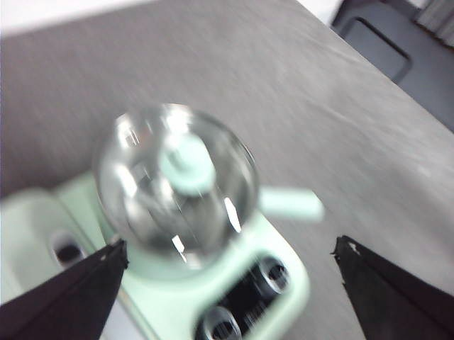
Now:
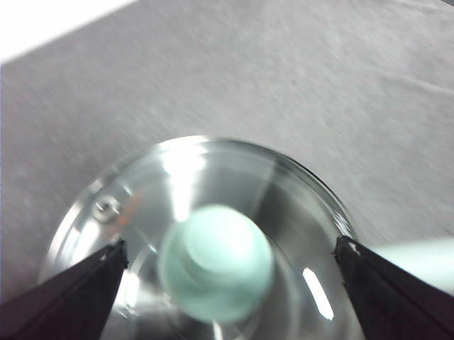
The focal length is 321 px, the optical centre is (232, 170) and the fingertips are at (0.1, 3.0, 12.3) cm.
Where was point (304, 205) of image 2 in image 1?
[238, 167]
